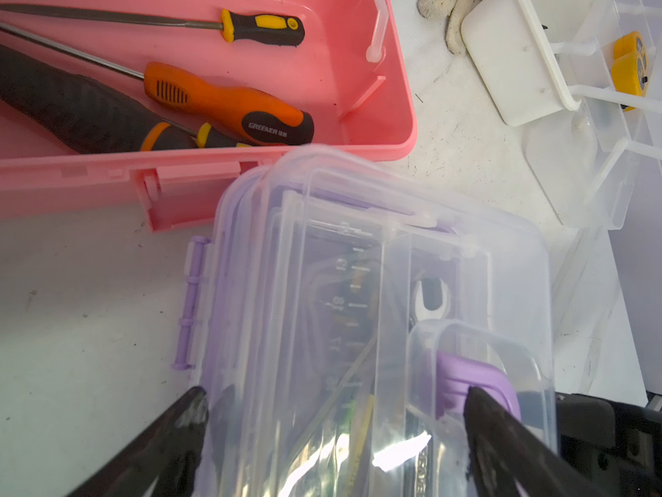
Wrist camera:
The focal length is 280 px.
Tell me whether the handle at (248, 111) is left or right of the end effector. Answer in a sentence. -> With respect to the fingers, the handle at (248, 111) is located on the left.
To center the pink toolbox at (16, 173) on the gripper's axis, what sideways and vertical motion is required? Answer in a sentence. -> The sideways and vertical offset from the gripper's axis to the pink toolbox at (16, 173) is 109 millimetres to the left and 66 millimetres up.
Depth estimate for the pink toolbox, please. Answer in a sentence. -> In camera coordinates, the pink toolbox has a depth of 93 millimetres.
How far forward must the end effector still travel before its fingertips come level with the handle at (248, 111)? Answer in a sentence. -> The gripper's remaining advance to be level with the handle at (248, 111) is 131 millimetres.
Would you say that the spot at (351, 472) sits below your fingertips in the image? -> Yes.
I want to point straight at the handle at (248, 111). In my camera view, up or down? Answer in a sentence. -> To point right at the handle at (248, 111), the image-frame shift for the gripper is up.
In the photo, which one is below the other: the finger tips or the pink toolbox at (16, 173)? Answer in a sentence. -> The finger tips appear below the pink toolbox at (16, 173) in the photo.
